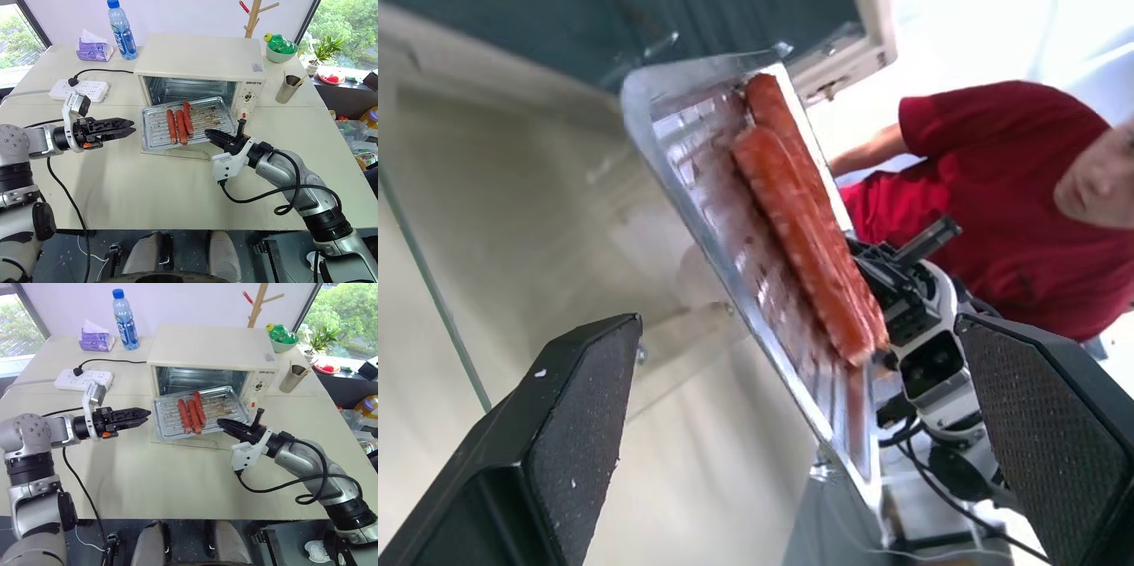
For my depth test, please say which of the point at (429,467) and the red shirt at pixel (992,199) is the farther object.
The red shirt at pixel (992,199).
The point at (1087,276) — depth?
86.1 centimeters.
the depth at the point at (1051,163)?
84.0 centimeters.
